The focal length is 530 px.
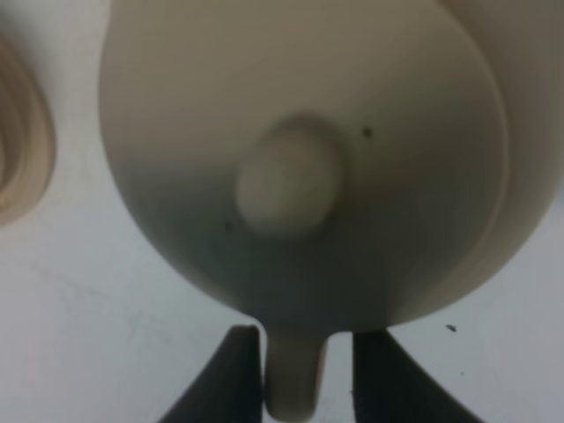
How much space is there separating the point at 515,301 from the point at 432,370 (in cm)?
3.7

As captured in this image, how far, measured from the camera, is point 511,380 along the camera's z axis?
0.176 metres

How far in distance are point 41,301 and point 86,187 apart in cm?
5.4

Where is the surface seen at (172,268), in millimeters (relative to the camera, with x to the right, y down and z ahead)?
(-37, 18, 181)

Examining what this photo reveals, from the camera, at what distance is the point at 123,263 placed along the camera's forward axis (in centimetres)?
18.3

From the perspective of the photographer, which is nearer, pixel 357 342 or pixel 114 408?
pixel 357 342

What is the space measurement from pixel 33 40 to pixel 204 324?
10.5 centimetres

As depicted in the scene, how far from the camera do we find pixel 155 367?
0.202 m

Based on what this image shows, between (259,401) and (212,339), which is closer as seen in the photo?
(259,401)

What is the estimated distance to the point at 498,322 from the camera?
0.168m

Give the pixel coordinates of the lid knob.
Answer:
(288, 184)

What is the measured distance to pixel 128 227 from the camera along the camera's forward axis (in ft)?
0.579

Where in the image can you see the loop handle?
[295,374]

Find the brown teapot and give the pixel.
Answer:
(300, 115)

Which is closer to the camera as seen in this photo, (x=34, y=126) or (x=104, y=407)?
(x=34, y=126)

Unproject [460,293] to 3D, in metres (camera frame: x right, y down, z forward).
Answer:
(0.056, 0.024, 0.165)

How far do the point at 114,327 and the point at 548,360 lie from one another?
14.9cm

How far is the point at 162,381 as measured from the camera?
20.4cm

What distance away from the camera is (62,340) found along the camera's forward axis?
20.4 cm

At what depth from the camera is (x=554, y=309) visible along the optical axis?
0.163m
